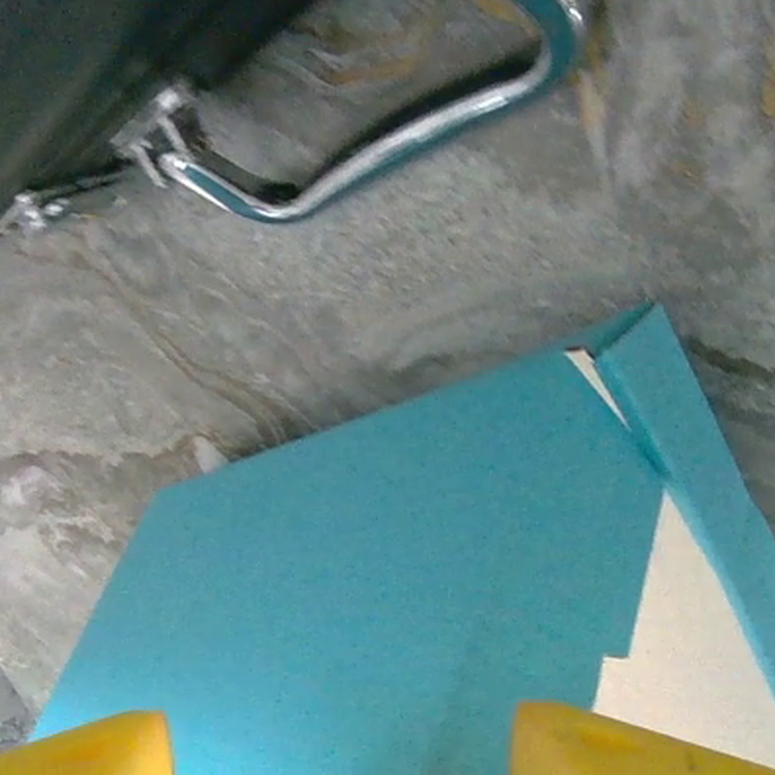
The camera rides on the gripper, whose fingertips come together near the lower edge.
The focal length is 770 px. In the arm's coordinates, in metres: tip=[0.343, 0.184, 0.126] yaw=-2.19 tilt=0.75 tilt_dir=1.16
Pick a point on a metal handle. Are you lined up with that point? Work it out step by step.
Metal handle: pixel (455, 114)
Where the gripper would land if lowered straight down: (562, 525)
Gap right in the picture ≈ -0.055 m
Gap up in the picture ≈ 0.053 m
Picture right, in the arm's axes = (cos(yaw), sin(yaw)) = (cos(-2.19), sin(-2.19)) = (-0.580, -0.814)
Picture up, in the arm's axes = (-sin(yaw), cos(yaw)) = (0.814, -0.580)
Move = gap right × picture right + gap up × picture up = -0.055 × (-0.580, -0.814) + 0.053 × (0.814, -0.580) = (0.075, 0.014) m
New position = tip + move = (0.343, 0.184) + (0.075, 0.014) = (0.418, 0.198) m
Distance to move = √(0.075² + 0.014²) = 0.076 m
Lined up (within 0.02 m)? 0.076 ≥ 0.02, so no
